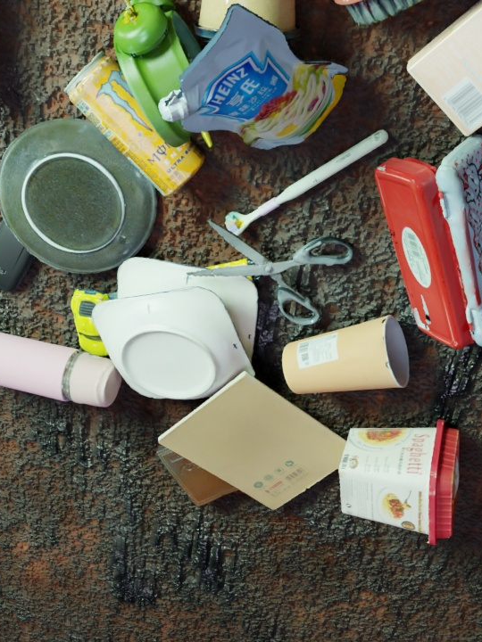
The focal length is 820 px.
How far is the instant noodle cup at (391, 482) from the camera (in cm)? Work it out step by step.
Edge pixels: (439, 419), (439, 539)
Actual size ≈ 13.7 cm
Apparent size = 539 - 419 = 120 px
Depth = focal length · actual size / apparent size = 820 · 13.7 / 120 = 93.6 cm
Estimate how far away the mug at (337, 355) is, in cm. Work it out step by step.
Edge pixels: (281, 360), (408, 352)
Actual size ≈ 13.9 cm
Apparent size = √((408 - 281)² + (360 - 352)²) = 127 px
Depth = focal length · actual size / apparent size = 820 · 13.9 / 127 = 89.7 cm
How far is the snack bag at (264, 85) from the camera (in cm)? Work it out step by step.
Edge pixels: (196, 56), (316, 129)
Actual size ≈ 12.0 cm
Apparent size = √((316 - 196)² + (129 - 56)²) = 140 px
Depth = focal length · actual size / apparent size = 820 · 12.0 / 140 = 70.3 cm
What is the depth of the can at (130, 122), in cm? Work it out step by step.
Edge pixels: (81, 68), (188, 180)
Actual size ≈ 15.3 cm
Apparent size = √((188 - 81)² + (180 - 68)²) = 155 px
Depth = focal length · actual size / apparent size = 820 · 15.3 / 155 = 80.9 cm
